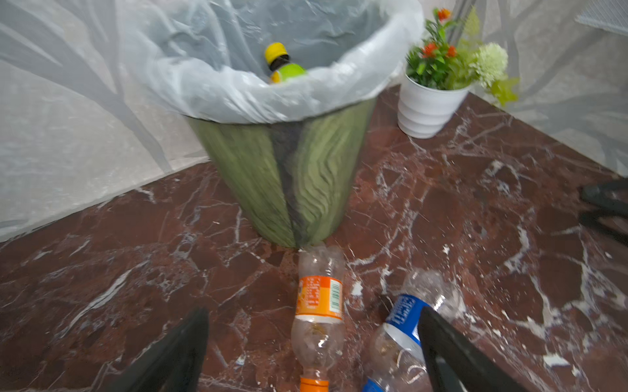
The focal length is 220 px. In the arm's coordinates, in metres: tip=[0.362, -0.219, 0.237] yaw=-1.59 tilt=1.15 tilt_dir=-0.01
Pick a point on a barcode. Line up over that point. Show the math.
Barcode: pixel (334, 285)
Where the gripper would land: (317, 361)
Error right in the picture ~ 0.024 m
Error up in the picture ~ 0.070 m
Picture right, in the arm's axes = (cos(yaw), sin(yaw)) = (cos(-1.59), sin(-1.59)) = (-0.019, -1.000)
Picture up, in the arm's axes = (-sin(yaw), cos(yaw)) = (1.000, -0.019)
Move = error right * picture right + error up * picture up = 0.024 * (-0.019, -1.000) + 0.070 * (1.000, -0.019) = (0.070, -0.025) m
New position = tip + move = (0.362, -0.219) + (0.070, -0.025) = (0.432, -0.244) m
Length of the move = sqrt(0.070**2 + (-0.025)**2) = 0.074 m
Already lined up (within 0.02 m)? 0.074 >= 0.02, so no
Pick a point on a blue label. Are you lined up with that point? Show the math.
Blue label: pixel (404, 315)
Where the gripper would land: (317, 361)
Error right in the picture ~ 0.100 m
Error up in the picture ~ 0.038 m
Picture right, in the arm's axes = (cos(yaw), sin(yaw)) = (cos(-1.59), sin(-1.59)) = (-0.019, -1.000)
Picture up, in the arm's axes = (-sin(yaw), cos(yaw)) = (1.000, -0.019)
Move = error right * picture right + error up * picture up = 0.100 * (-0.019, -1.000) + 0.038 * (1.000, -0.019) = (0.036, -0.101) m
New position = tip + move = (0.362, -0.219) + (0.036, -0.101) = (0.398, -0.320) m
Length of the move = sqrt(0.036**2 + (-0.101)**2) = 0.107 m
Lined up (within 0.02 m)? 0.107 >= 0.02, so no
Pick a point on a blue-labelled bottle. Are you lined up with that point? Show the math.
Blue-labelled bottle: pixel (397, 364)
Where the gripper would land: (317, 361)
Error right in the picture ~ 0.082 m
Error up in the picture ~ -0.004 m
Picture right, in the arm's axes = (cos(yaw), sin(yaw)) = (cos(-1.59), sin(-1.59)) = (-0.019, -1.000)
Picture up, in the arm's axes = (-sin(yaw), cos(yaw)) = (1.000, -0.019)
Move = error right * picture right + error up * picture up = 0.082 * (-0.019, -1.000) + (-0.004) * (1.000, -0.019) = (-0.006, -0.082) m
New position = tip + move = (0.362, -0.219) + (-0.006, -0.082) = (0.356, -0.301) m
Length of the move = sqrt((-0.006)**2 + (-0.082)**2) = 0.082 m
Lined up (within 0.02 m)? 0.082 >= 0.02, so no
